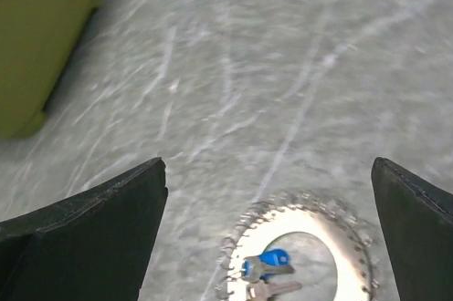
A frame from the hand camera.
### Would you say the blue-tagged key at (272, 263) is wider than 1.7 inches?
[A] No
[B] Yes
A

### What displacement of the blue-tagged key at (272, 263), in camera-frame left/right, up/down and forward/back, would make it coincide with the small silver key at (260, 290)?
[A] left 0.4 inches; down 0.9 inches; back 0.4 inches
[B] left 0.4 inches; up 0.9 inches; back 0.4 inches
A

